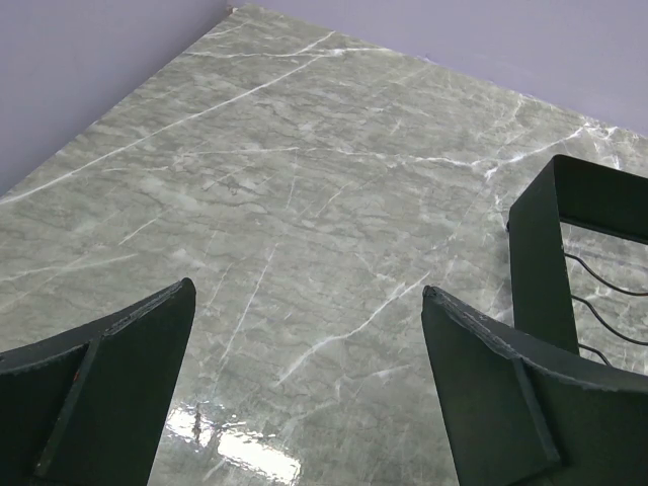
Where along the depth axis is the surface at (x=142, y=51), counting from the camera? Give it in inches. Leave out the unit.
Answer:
14.6
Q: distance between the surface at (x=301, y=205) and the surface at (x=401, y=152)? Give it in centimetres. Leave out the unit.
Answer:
11.3
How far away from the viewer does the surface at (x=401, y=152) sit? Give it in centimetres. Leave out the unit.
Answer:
35.1
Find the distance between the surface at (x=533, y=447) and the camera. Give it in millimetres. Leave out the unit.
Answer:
73
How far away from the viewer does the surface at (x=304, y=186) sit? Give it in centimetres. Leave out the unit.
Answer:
31.1
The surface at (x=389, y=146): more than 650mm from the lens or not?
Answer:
no
